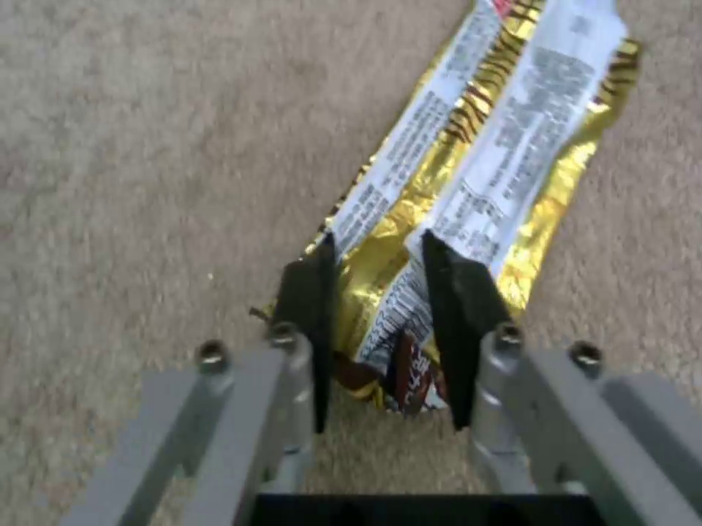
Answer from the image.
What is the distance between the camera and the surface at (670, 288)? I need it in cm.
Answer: 14.9cm
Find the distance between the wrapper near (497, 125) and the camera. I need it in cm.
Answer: 14.3cm
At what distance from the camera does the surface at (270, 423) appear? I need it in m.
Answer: 0.068m
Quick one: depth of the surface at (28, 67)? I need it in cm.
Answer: 14.6cm
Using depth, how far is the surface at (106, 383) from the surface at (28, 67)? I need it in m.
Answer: 0.108m
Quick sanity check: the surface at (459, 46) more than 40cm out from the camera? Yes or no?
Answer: no
